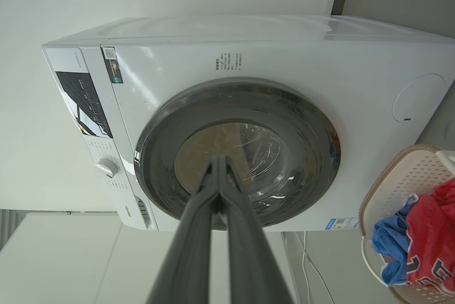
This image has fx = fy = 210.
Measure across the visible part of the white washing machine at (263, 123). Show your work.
Physical size ≈ 81.0 cm
Opposite edges: (75, 123), (426, 123)
Size in pixels = 426 - 75 = 351 px
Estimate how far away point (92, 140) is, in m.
0.51
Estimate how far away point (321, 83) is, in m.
0.41
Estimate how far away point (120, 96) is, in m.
0.42
